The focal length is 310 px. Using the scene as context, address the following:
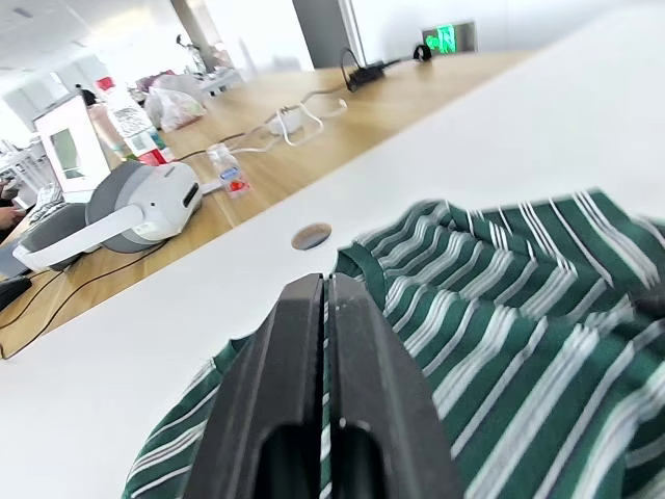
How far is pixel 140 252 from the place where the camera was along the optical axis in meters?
0.48

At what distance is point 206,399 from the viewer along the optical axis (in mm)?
234

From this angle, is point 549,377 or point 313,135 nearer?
point 549,377

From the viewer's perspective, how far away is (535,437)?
15.2cm

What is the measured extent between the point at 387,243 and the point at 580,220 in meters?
0.15

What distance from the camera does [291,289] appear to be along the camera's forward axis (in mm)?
81

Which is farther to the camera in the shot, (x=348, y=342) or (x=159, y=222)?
(x=159, y=222)

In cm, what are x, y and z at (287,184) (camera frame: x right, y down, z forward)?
(-7.6, -13.2, 50.2)

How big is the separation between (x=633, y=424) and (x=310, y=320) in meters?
0.17

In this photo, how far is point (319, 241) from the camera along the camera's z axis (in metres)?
0.35

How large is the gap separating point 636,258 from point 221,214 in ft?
1.57

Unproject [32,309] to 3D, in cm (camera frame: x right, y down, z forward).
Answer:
(-45.0, 6.3, 46.5)

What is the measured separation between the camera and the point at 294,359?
0.199 feet

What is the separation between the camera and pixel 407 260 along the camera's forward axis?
0.27 metres

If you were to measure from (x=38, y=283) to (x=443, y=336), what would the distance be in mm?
659

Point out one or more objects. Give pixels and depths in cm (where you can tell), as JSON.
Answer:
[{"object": "collar", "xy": [358, 260], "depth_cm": 28.9}, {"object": "wooden desk", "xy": [249, 104]}]

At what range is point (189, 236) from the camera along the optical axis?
0.47 m
